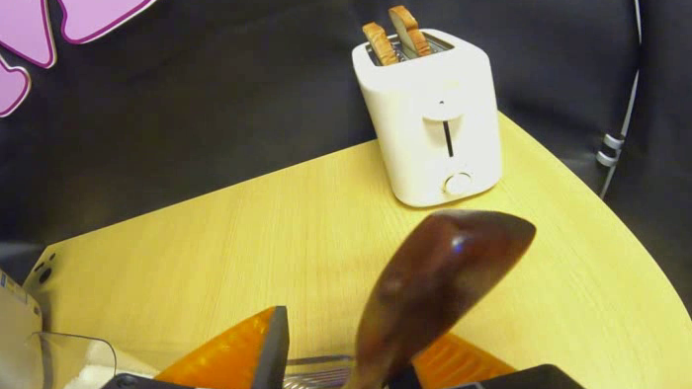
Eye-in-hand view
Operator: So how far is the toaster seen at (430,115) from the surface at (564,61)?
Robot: 32.8 centimetres
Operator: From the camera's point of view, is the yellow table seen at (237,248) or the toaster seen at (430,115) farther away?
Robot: the yellow table
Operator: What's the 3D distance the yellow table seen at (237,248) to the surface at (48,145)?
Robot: 35.9 centimetres
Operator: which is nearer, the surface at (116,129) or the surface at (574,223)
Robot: the surface at (574,223)
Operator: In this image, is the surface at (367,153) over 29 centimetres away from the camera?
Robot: yes
